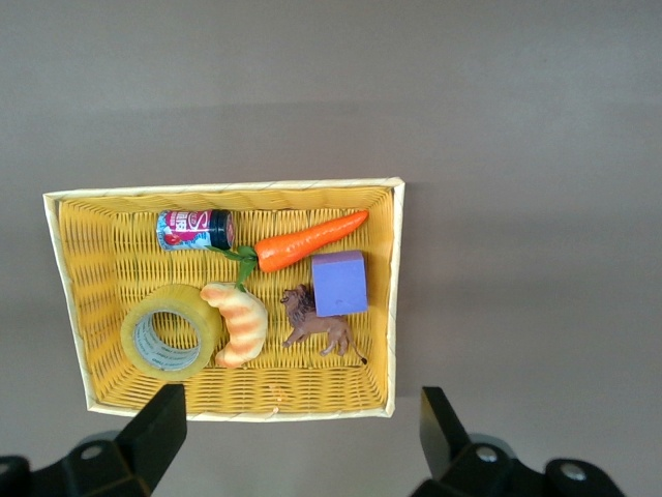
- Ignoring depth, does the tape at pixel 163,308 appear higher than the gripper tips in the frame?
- yes
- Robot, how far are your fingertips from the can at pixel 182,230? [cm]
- about 34 centimetres
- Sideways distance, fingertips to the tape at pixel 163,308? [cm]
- 19 centimetres to the left
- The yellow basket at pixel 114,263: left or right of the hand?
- left
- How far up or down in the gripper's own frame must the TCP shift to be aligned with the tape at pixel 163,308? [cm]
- 4 centimetres down
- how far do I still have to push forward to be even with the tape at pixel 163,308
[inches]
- about 12 inches
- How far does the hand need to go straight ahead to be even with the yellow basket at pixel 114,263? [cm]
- about 36 centimetres
